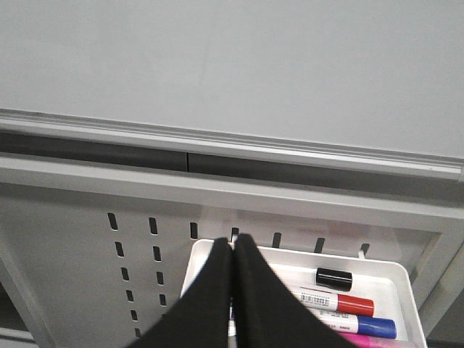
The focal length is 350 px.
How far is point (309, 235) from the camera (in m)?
0.339
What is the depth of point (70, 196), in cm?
33.9
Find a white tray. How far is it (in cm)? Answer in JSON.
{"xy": [394, 274], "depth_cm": 34.2}
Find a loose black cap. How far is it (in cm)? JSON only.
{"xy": [334, 277], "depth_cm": 34.2}
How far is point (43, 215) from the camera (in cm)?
35.7
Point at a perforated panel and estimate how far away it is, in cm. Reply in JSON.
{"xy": [87, 246], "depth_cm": 38.1}
